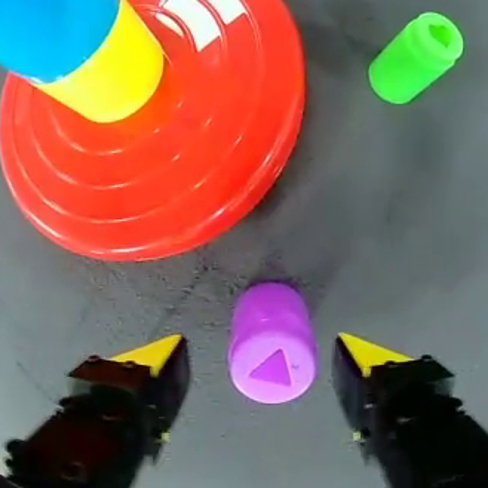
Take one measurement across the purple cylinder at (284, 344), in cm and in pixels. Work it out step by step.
Real size ~ 3.1 cm
Edges: (230, 344), (316, 344)
Size in pixels = 316 - 230 = 86 px
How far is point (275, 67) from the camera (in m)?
0.123
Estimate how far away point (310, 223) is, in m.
0.150
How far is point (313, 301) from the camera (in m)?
0.152
